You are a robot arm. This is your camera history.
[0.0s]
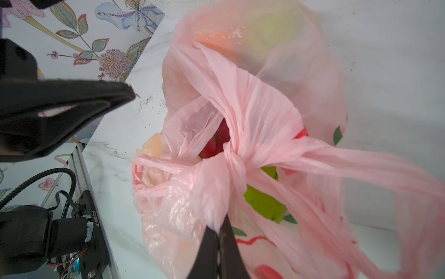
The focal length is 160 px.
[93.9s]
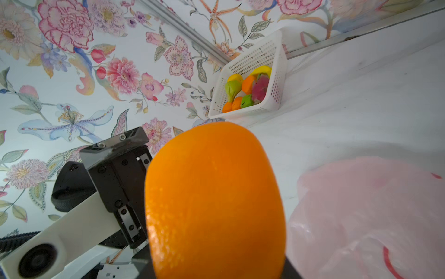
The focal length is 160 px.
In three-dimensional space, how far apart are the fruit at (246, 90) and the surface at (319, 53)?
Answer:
26.2cm
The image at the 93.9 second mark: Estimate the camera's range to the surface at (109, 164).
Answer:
17.1cm
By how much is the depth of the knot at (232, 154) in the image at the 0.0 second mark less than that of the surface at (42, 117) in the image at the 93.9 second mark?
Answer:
43.5cm
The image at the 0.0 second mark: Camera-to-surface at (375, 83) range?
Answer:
17.2cm
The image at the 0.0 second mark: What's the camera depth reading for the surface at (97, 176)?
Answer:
40.8cm
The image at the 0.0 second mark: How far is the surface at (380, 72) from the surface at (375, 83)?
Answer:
1.3cm
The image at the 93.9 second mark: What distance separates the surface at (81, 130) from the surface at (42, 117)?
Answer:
10.5cm
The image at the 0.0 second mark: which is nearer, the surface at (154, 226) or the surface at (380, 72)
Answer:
the surface at (154, 226)
